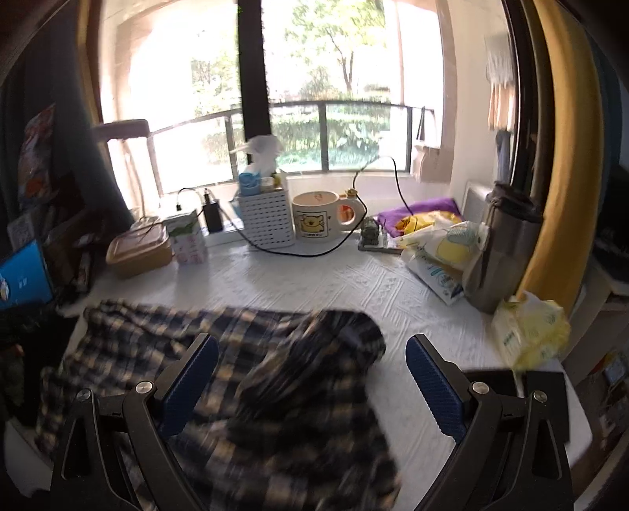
> From what you can see, is the mug too wide to fit between fingers opened to 8 inches?
no
> Is the white basket located at (265,213) broader than 8.4 inches?
no
